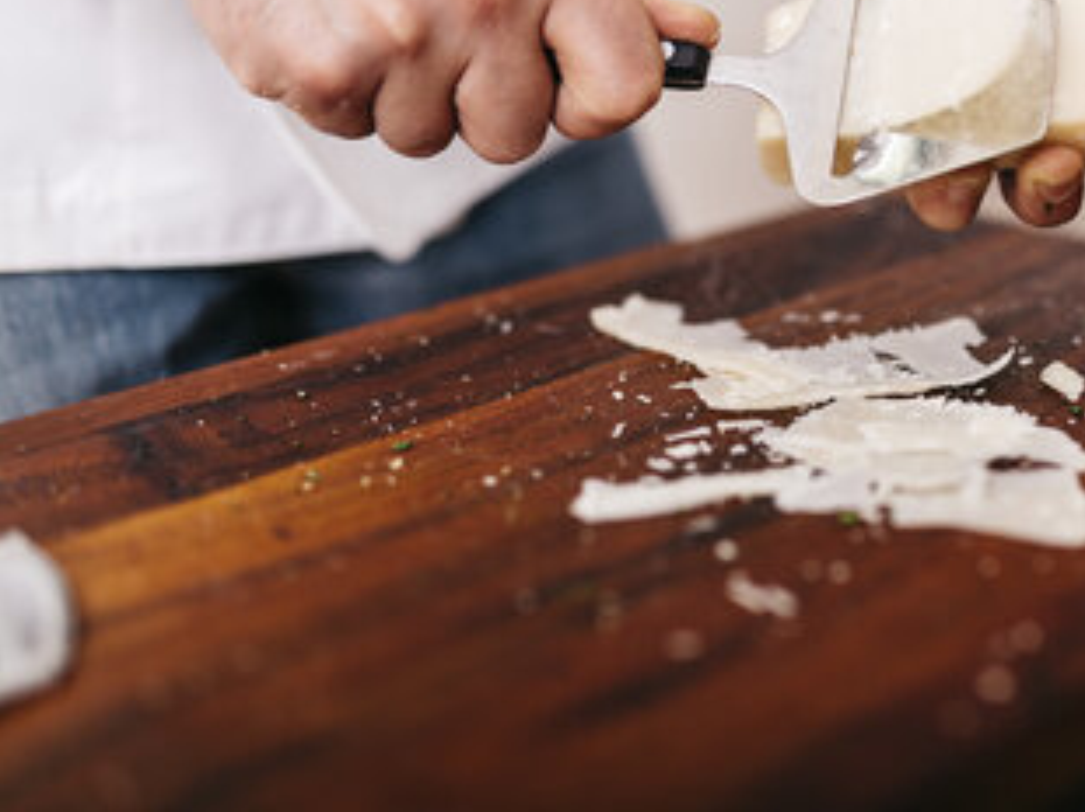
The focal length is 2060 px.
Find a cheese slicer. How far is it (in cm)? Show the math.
Pixel: (827, 92)
Endpoints: (663, 82), (1048, 110)
Span in the image = √((1048 − 663)² + (110 − 82)²) = 386 px
Actual span ≈ 8.9 cm
Distance = focal length × actual span / span in the image = 2060 × 8.9 / 386 = 47.5 cm
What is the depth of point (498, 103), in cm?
45.7
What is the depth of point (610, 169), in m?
0.647
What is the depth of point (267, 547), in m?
0.406
